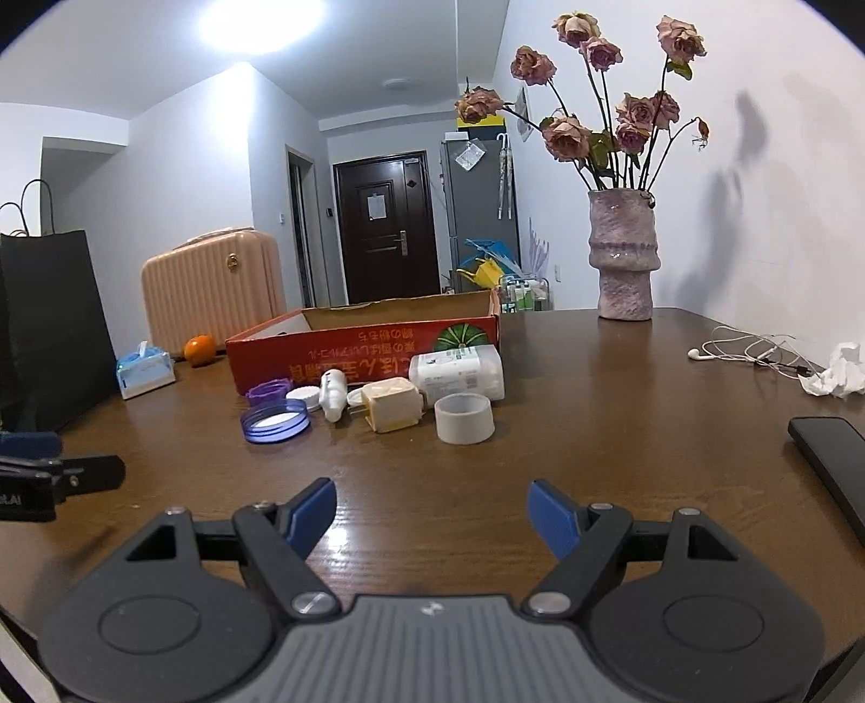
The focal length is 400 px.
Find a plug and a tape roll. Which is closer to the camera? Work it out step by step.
Plug: pixel (392, 412), depth ≈ 32.9 cm
Tape roll: pixel (464, 418), depth ≈ 29.1 cm
Compare the depths: 29.1 < 32.9
Closer: tape roll
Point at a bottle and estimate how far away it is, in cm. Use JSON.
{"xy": [333, 395], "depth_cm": 36.2}
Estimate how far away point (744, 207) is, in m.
0.474
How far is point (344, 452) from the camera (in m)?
0.305
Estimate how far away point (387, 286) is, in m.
4.845
